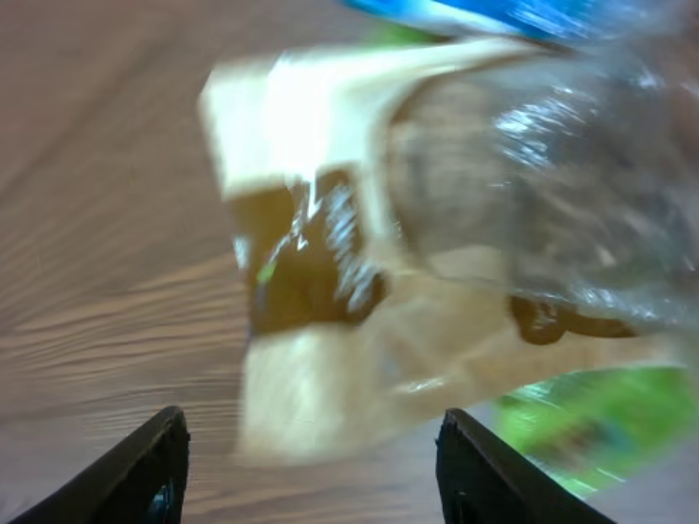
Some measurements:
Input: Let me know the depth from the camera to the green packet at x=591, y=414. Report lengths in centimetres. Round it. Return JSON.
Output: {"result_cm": 23}
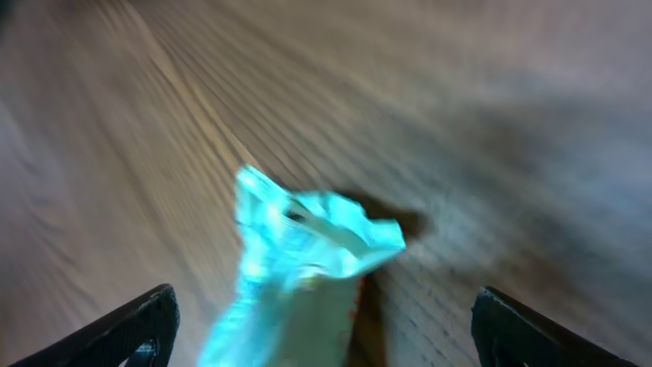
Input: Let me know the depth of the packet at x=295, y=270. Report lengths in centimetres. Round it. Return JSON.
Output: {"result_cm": 12}
